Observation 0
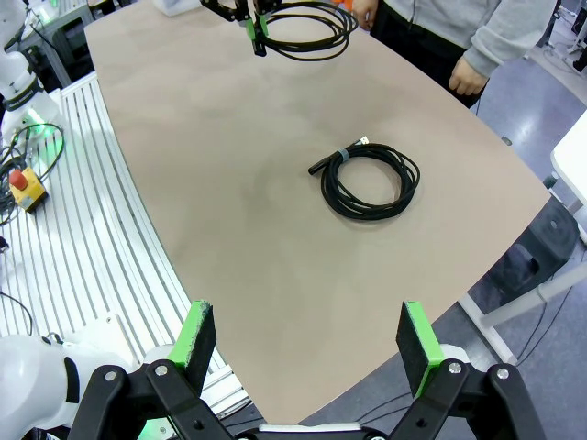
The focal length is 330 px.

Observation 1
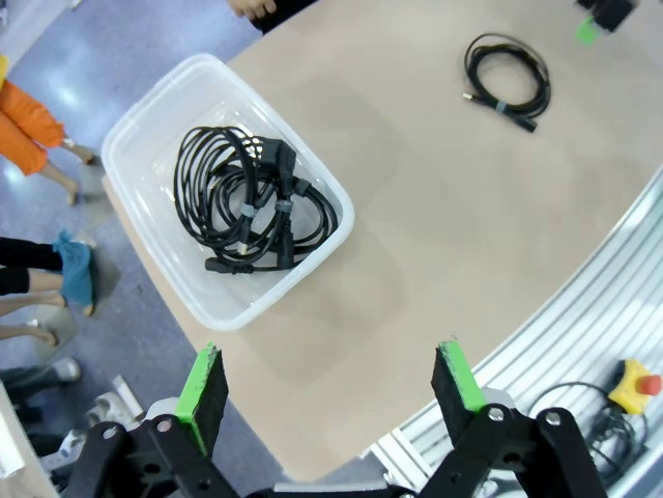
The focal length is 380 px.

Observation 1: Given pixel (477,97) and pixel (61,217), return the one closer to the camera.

pixel (477,97)

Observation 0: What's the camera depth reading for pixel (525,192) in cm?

approx. 48.2 cm

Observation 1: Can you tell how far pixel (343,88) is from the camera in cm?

approx. 52.1 cm

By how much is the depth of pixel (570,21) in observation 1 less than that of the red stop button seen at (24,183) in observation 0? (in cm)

9.1 cm

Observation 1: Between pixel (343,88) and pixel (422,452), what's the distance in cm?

approx. 60.4 cm

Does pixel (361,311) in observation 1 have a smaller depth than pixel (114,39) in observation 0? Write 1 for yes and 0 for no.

1

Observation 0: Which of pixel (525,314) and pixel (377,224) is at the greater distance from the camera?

pixel (525,314)

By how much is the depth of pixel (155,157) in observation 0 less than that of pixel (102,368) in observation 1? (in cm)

97.5 cm

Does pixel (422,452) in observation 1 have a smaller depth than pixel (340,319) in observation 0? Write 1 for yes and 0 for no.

0

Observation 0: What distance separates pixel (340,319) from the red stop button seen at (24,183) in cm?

approx. 73.2 cm

